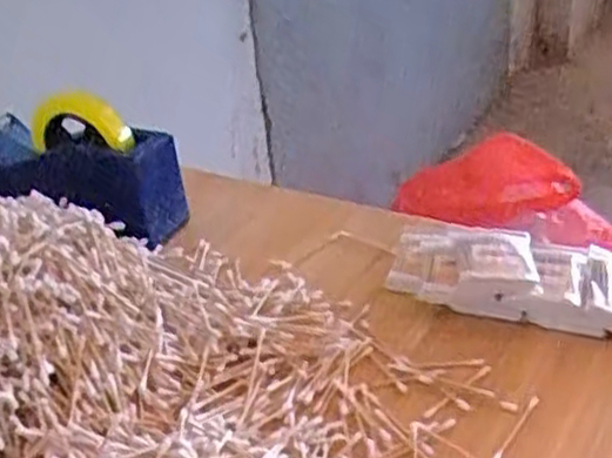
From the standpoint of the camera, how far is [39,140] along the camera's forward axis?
845 mm

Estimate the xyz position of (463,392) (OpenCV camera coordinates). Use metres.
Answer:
(0.118, 0.123, 0.643)

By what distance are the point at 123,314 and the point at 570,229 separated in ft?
3.383

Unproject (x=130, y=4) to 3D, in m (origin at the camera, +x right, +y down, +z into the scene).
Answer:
(-0.274, -0.352, 1.353)

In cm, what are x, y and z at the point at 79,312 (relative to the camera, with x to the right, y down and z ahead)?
(-16.4, 6.1, 62.1)

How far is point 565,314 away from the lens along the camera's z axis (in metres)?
0.686

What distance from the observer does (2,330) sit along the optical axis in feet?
1.884

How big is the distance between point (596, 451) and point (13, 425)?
0.393 meters

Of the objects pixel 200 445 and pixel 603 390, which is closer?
pixel 200 445

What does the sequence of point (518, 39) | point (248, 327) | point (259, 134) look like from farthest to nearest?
point (518, 39) → point (259, 134) → point (248, 327)

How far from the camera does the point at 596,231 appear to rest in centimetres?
148.3

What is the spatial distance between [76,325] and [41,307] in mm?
28

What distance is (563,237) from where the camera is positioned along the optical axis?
1.481 metres

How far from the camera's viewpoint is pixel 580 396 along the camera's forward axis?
63.2 centimetres

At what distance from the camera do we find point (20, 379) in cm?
57.8

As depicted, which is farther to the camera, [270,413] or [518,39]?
[518,39]

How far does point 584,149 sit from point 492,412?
165.7 centimetres

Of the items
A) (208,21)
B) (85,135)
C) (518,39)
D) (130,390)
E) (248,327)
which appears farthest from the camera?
(518,39)

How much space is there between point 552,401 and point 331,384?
16.3 centimetres

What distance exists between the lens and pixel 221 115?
1.441 meters

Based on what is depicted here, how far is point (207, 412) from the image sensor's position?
61.2cm

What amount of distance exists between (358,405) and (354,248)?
228 millimetres

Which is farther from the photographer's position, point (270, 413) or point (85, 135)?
point (85, 135)
